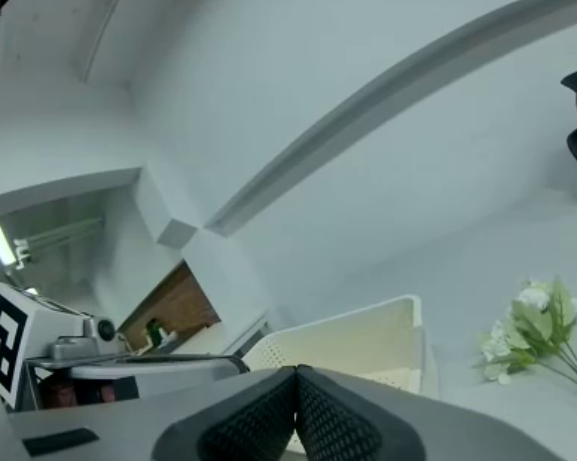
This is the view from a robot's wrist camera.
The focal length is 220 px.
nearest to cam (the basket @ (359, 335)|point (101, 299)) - The basket @ (359, 335)
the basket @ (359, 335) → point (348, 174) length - 92 centimeters
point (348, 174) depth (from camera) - 113 centimeters
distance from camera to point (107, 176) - 137 centimeters
